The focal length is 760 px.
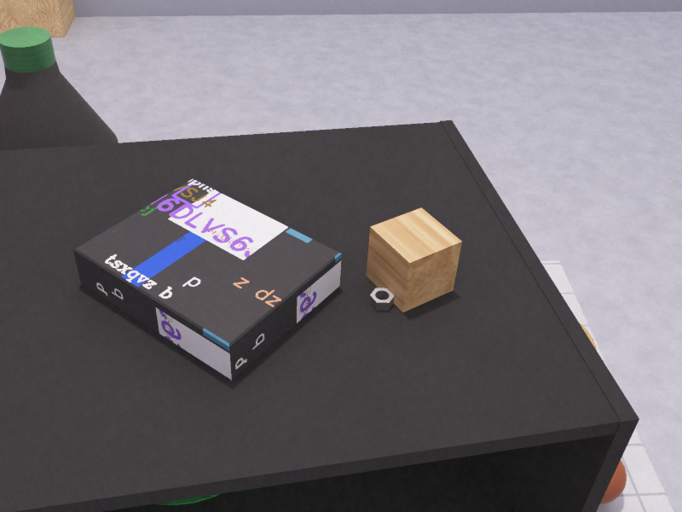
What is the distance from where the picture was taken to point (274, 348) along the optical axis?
0.320 m

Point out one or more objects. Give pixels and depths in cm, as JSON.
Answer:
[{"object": "block", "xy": [413, 258], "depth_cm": 32.5}, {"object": "box", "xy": [210, 274], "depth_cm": 32.4}, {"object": "nut", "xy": [380, 303], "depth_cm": 33.8}]

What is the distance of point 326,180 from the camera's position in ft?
1.377

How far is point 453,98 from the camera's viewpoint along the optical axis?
111.41 inches

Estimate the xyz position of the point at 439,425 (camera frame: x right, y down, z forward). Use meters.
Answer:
(0.038, 0.065, 0.293)

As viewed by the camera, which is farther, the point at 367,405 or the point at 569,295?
the point at 569,295

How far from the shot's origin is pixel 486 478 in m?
0.431

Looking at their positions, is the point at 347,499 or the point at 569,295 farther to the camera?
the point at 569,295

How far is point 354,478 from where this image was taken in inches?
16.81

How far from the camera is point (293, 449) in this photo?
282 mm

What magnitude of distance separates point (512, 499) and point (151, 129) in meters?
2.335

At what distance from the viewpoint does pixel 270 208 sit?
397mm

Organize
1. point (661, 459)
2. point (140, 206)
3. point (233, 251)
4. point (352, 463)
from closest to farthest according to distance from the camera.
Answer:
1. point (352, 463)
2. point (233, 251)
3. point (140, 206)
4. point (661, 459)

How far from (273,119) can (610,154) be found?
116.2 cm

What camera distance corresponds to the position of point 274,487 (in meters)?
0.420

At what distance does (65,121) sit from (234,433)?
273mm

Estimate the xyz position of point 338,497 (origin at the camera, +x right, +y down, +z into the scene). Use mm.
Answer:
(-1, 133, 417)

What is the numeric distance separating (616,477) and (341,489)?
0.809 ft
